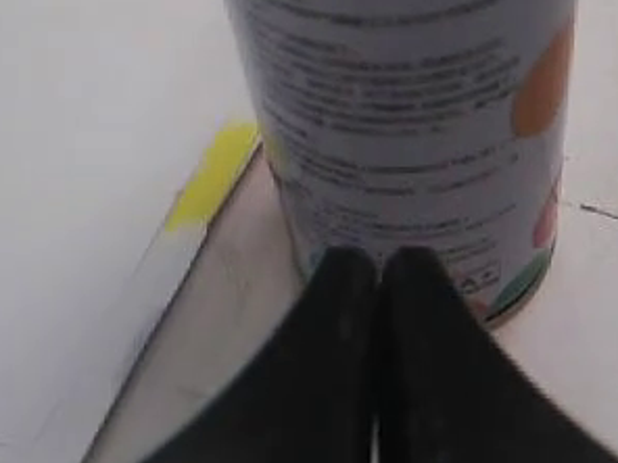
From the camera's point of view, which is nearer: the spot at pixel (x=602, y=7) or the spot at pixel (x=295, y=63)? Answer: the spot at pixel (x=295, y=63)
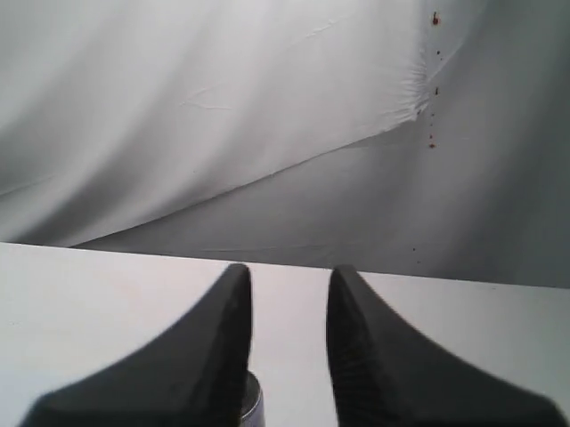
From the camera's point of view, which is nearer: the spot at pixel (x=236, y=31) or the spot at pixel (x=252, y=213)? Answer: the spot at pixel (x=236, y=31)
